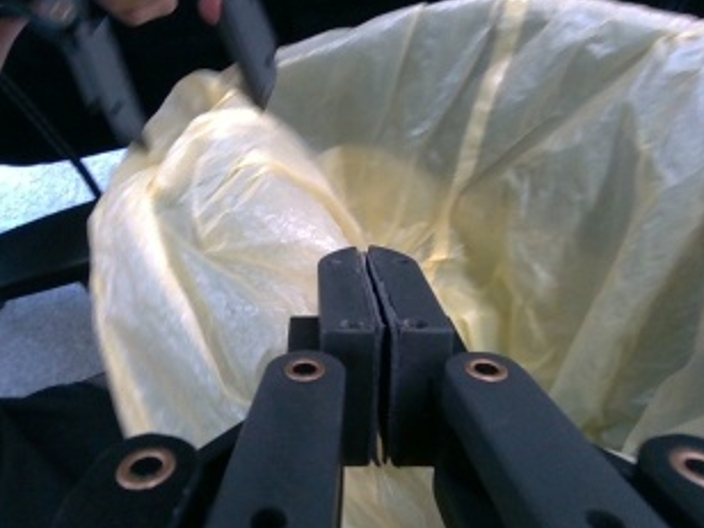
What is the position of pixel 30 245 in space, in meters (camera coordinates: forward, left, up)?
(0.488, 0.331, 0.019)

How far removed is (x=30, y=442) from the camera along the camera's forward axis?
15.03 inches

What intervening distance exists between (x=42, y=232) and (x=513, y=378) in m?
0.55

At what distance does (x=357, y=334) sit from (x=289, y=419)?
0.02 meters

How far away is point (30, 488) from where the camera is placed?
1.161 ft

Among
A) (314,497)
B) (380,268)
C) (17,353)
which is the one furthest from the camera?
(17,353)

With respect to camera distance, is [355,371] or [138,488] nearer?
[138,488]

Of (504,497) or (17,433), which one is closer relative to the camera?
(504,497)

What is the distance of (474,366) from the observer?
0.245 ft

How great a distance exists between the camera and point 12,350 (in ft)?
4.04

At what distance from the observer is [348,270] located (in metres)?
0.10

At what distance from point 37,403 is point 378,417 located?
1.448 feet

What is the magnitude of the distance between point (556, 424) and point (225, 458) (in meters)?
0.04

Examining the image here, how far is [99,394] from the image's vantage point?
0.43m

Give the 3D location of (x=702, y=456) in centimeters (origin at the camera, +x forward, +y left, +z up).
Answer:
(5.9, -4.0, -2.2)

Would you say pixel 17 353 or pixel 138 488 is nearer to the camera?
pixel 138 488

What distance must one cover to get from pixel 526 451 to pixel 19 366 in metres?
1.45

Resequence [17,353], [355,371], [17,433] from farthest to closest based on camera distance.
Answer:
[17,353], [17,433], [355,371]

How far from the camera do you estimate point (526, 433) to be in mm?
61

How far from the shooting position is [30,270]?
46.8 centimetres

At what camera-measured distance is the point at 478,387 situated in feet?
0.23

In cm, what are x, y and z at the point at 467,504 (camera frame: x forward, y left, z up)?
(6.8, -1.5, -3.2)

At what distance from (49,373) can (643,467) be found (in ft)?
4.59
